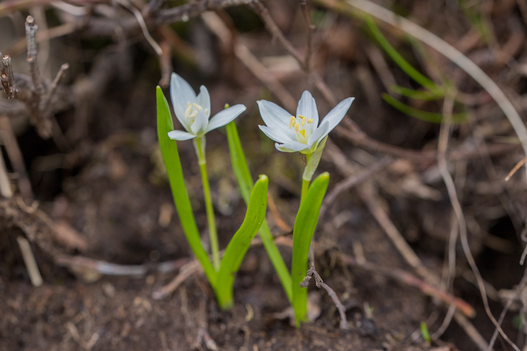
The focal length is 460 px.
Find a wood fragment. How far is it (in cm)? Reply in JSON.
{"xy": [29, 261], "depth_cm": 17.7}
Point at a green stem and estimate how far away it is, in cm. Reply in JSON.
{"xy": [208, 201], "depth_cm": 15.3}
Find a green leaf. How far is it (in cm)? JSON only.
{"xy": [180, 185], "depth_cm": 14.1}
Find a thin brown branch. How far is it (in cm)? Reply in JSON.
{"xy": [413, 283], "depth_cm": 17.6}
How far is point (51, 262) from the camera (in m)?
0.18
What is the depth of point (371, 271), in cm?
17.7
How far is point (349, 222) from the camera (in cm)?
19.9
